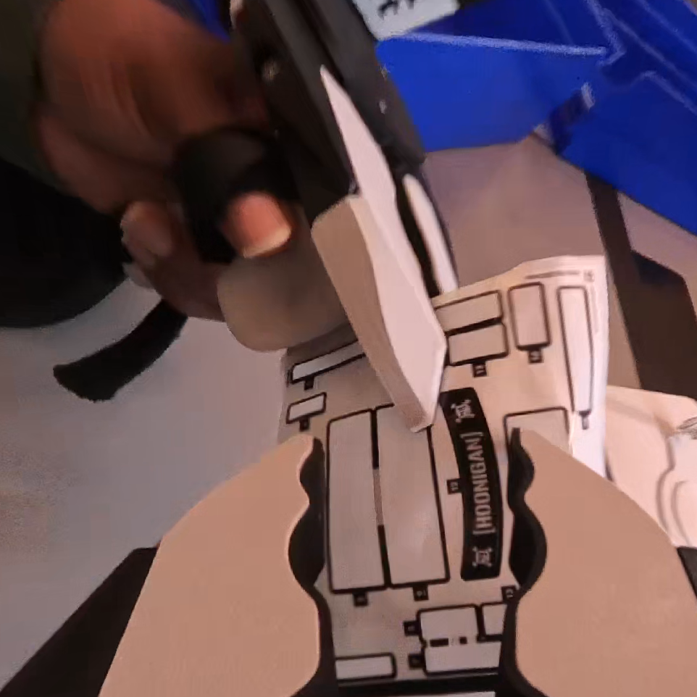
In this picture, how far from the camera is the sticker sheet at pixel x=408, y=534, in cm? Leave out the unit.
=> 14
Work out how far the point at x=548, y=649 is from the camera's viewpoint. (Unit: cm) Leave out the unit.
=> 7
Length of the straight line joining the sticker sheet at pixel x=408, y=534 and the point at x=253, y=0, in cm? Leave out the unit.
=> 13
